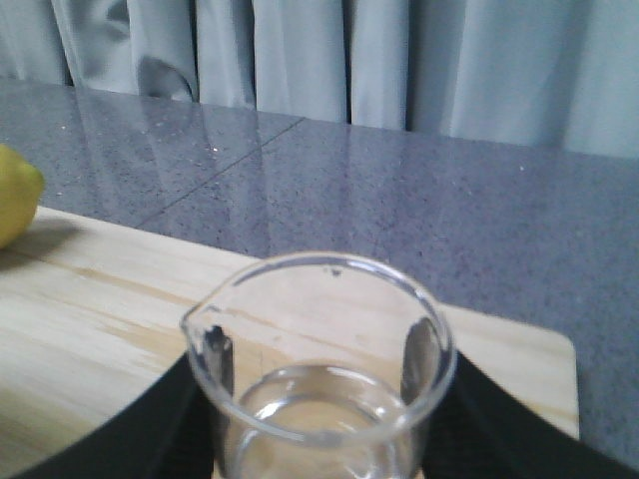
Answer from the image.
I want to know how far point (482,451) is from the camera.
7.1 cm
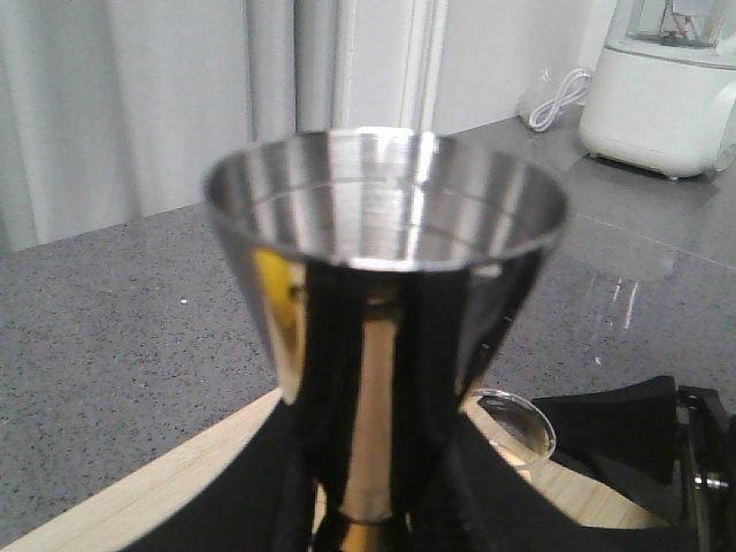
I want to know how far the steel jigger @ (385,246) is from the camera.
11.7 cm
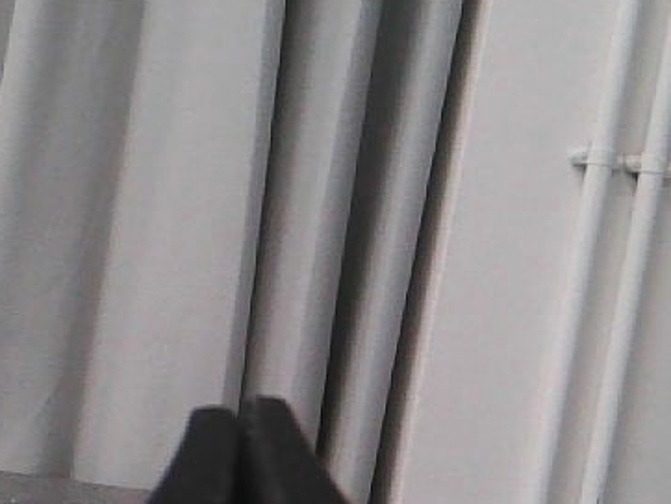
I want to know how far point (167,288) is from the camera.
77.4 cm
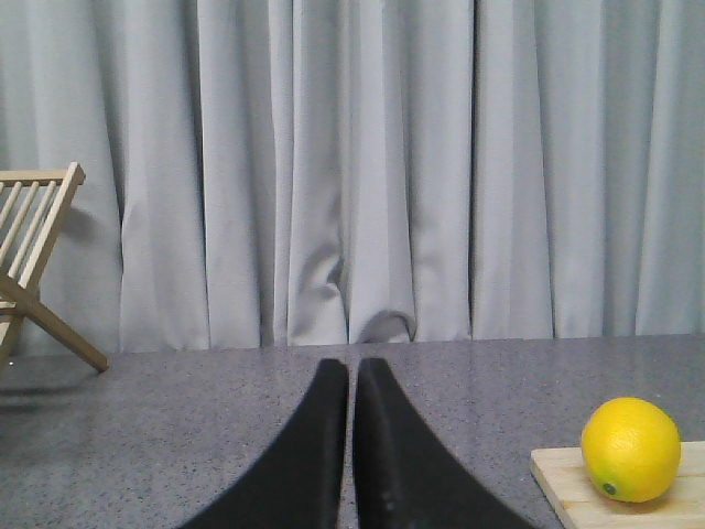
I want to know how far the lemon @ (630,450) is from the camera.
39.2 cm
